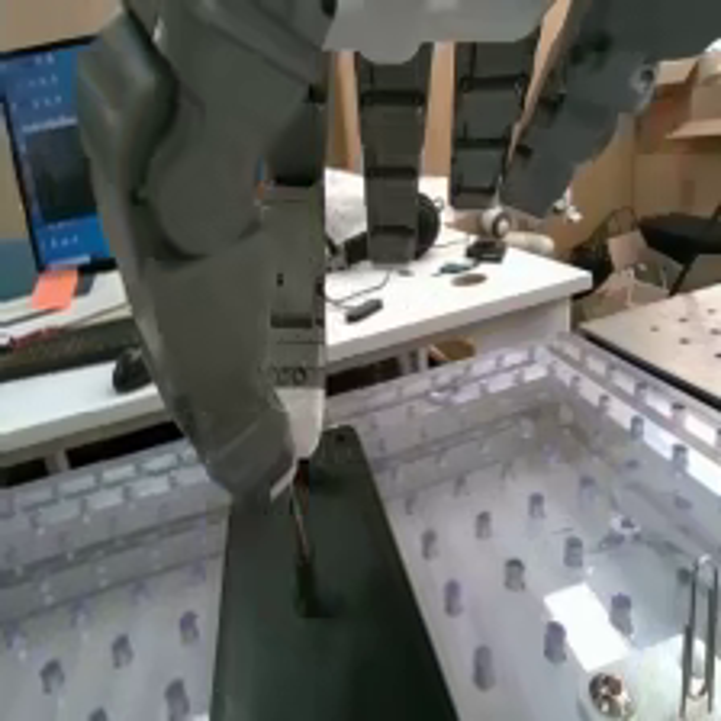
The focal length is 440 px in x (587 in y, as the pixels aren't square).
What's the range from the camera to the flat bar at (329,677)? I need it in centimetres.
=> 13
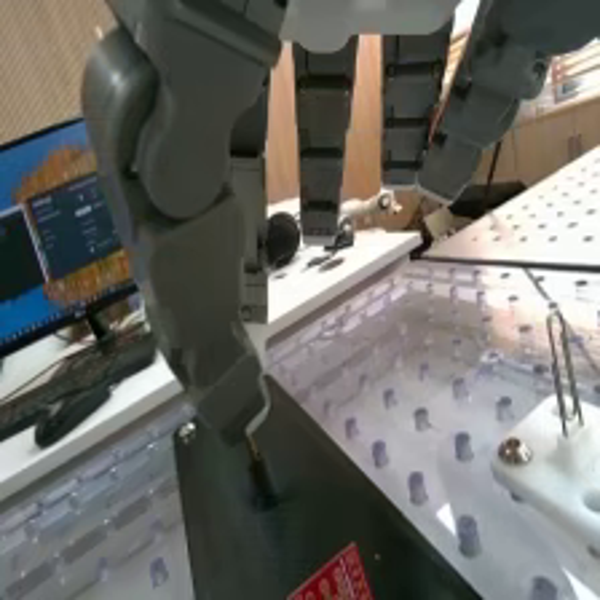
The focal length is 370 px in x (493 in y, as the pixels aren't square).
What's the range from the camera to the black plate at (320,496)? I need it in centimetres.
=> 14
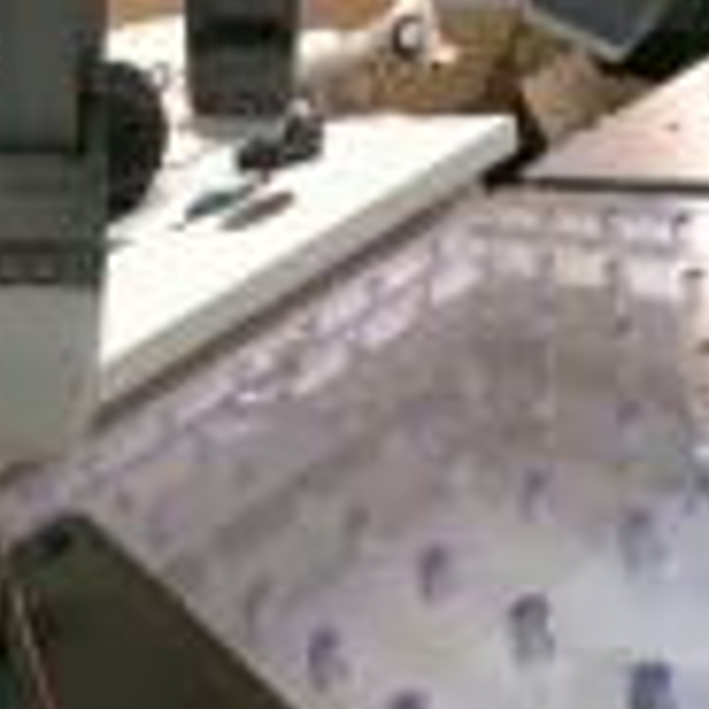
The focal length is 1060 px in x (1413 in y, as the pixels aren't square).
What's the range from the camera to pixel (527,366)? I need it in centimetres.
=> 26
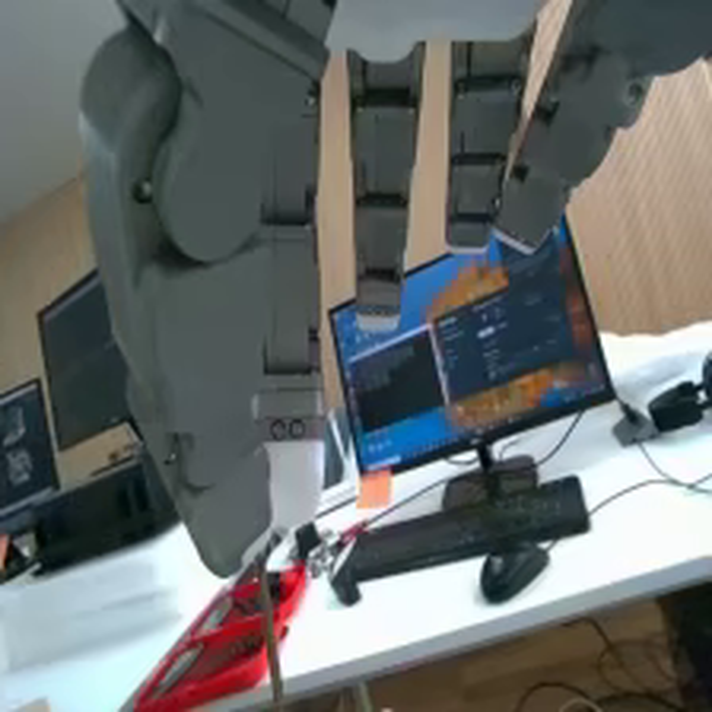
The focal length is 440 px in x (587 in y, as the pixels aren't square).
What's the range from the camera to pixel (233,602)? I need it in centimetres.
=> 86
